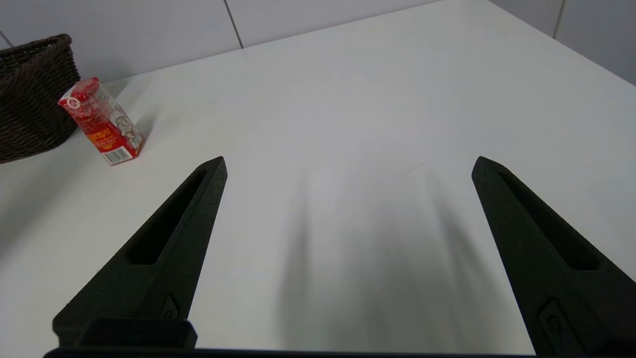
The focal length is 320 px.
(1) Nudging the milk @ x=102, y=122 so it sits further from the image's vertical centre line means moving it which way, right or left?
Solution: left
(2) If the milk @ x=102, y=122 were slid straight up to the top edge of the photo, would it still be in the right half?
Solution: no
